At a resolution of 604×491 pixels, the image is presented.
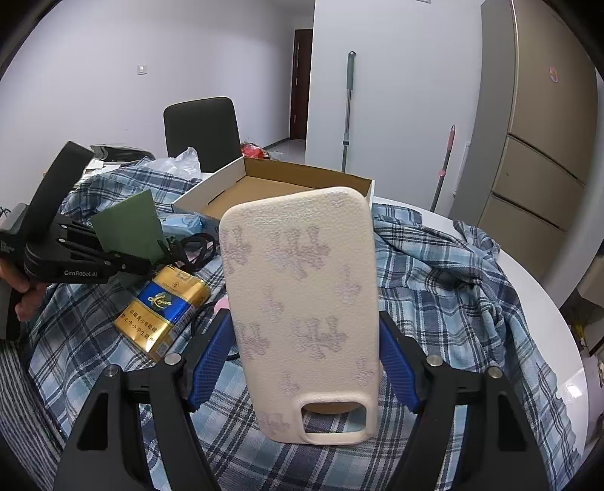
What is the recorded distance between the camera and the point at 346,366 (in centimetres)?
9.8

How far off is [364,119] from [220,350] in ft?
4.332

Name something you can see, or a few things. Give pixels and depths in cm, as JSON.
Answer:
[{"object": "cream soft phone case", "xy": [302, 302], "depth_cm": 10.1}, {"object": "dark chair", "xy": [202, 128], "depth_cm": 89.0}]

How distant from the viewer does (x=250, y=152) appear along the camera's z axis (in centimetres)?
227.3

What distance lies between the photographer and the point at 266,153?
2.836 metres

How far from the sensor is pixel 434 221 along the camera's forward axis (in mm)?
366

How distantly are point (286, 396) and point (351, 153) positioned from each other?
1.334 m

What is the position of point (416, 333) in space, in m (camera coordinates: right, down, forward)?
(0.105, 0.073, 0.183)

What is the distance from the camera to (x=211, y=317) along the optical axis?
7.56 inches

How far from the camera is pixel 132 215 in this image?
7.06 inches

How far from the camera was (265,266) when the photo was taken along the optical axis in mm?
104

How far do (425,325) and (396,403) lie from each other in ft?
0.284

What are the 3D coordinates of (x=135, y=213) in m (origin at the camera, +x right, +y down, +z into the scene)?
(-0.161, -0.038, 0.182)

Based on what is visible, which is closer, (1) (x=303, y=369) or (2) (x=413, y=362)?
(2) (x=413, y=362)

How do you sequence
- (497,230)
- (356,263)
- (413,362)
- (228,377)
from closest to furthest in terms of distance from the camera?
(413,362) → (356,263) → (228,377) → (497,230)

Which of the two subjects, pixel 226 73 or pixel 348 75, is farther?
pixel 226 73

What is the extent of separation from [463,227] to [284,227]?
0.371 meters

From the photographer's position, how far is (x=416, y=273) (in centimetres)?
24.0
